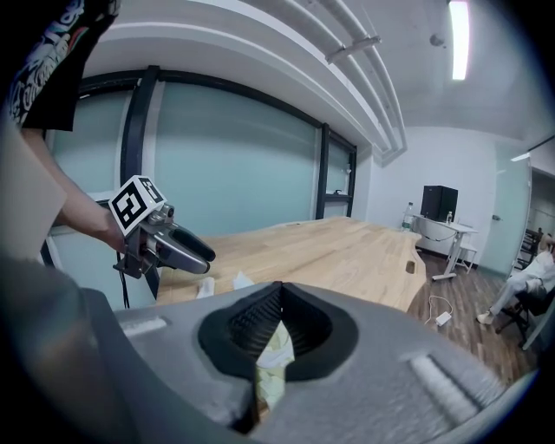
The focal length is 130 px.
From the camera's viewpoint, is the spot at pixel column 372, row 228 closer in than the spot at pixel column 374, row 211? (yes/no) Yes
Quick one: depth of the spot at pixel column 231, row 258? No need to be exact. 42 centimetres
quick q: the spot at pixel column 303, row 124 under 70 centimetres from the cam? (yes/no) No
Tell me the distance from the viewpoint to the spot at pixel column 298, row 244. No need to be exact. 56 centimetres
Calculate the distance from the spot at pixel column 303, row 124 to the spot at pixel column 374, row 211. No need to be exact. 250 centimetres
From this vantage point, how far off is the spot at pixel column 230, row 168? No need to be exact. 93 centimetres
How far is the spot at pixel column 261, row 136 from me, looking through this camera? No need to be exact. 102 centimetres
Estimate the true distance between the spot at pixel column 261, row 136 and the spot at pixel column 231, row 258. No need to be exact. 104 centimetres
